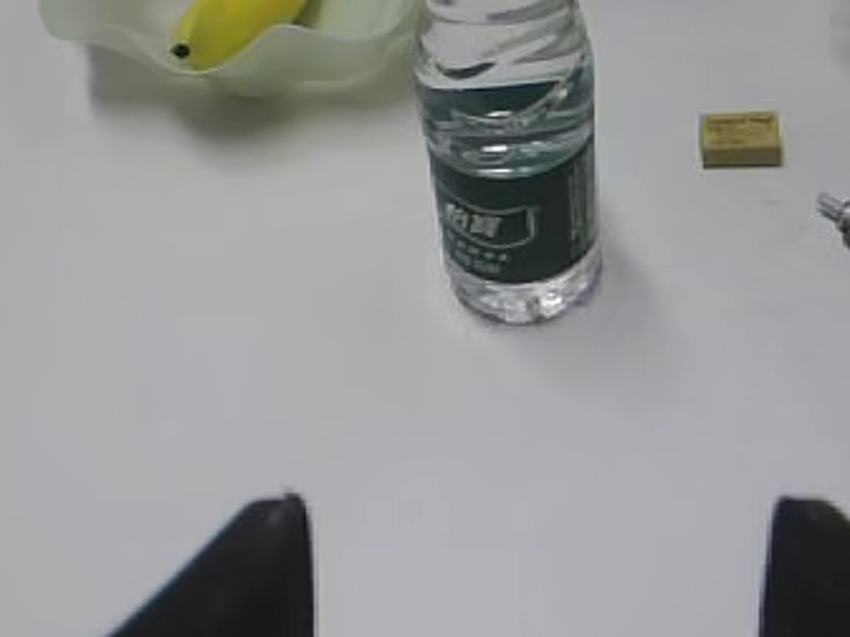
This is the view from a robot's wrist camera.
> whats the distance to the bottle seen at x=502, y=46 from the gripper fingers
~27.1 centimeters
